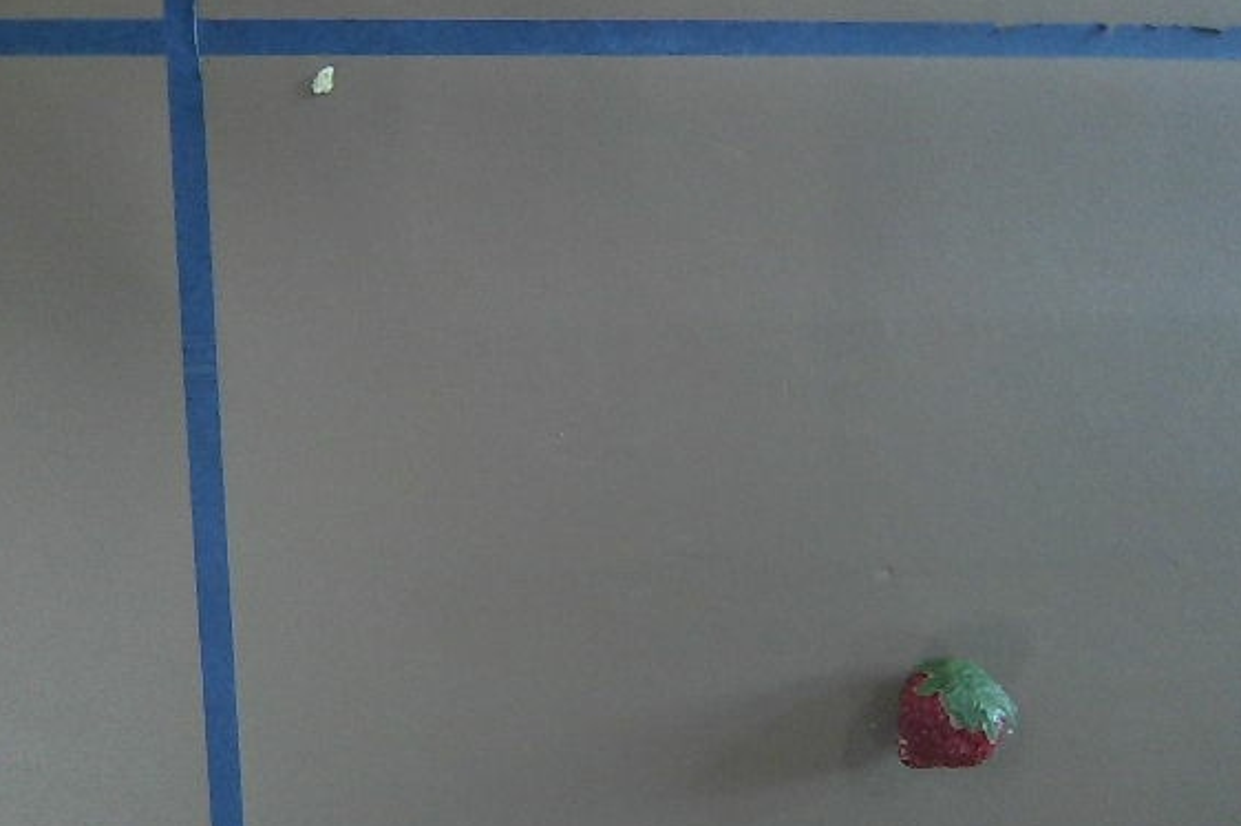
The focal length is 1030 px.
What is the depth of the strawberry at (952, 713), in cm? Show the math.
True size ~ 3.2 cm
Opposite edges: (899, 713), (1014, 713)
Size in pixels = 1014 - 899 = 115 px
Depth = focal length * true size / size in pixels = 1030 * 3.2 / 115 = 28.7 cm
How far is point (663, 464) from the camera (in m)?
0.31
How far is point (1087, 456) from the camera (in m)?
0.32
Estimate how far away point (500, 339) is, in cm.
30.1
